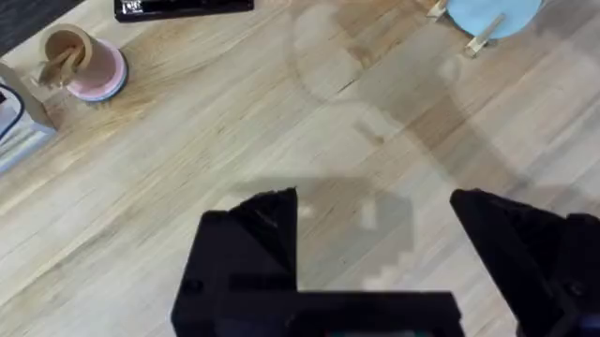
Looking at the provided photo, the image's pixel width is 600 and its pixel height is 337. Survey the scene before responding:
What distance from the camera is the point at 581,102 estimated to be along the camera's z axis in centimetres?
45.4

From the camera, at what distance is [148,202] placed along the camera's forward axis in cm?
42.9

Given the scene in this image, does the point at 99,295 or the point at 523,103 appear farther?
the point at 523,103

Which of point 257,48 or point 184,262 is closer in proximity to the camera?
point 184,262

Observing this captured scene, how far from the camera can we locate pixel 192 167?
436 millimetres

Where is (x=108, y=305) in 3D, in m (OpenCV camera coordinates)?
(-0.228, 0.161, 0.411)

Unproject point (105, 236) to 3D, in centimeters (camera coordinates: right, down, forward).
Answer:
(-23.7, 8.0, 42.2)

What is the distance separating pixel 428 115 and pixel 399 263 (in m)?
0.195

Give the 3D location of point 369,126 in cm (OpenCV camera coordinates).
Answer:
(9.5, -5.9, 44.6)

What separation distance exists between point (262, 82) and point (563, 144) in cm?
40.4

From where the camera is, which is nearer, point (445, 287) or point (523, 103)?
point (445, 287)

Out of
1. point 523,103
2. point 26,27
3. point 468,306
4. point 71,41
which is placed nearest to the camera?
point 71,41

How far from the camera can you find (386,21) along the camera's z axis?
46.6 centimetres

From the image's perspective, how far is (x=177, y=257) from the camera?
420 millimetres

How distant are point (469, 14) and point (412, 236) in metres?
0.292

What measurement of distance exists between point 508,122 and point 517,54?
0.096 m

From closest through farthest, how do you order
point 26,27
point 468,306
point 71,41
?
point 71,41 < point 468,306 < point 26,27

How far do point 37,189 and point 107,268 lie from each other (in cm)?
13.5

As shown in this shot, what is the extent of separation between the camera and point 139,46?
18.02 inches

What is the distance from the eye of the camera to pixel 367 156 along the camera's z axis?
0.440m

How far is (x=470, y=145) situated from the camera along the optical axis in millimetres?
444

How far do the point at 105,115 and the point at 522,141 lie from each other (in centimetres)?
54.5

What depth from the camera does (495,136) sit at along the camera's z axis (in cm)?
44.6
